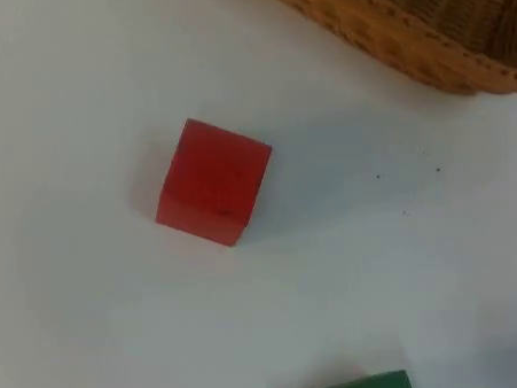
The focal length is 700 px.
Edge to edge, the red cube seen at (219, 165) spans 48mm.
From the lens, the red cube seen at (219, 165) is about 378mm away.
